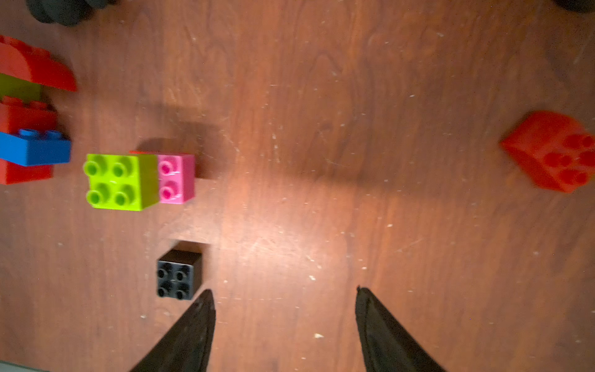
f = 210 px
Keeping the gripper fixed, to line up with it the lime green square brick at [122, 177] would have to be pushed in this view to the right.
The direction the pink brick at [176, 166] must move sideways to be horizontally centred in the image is right.
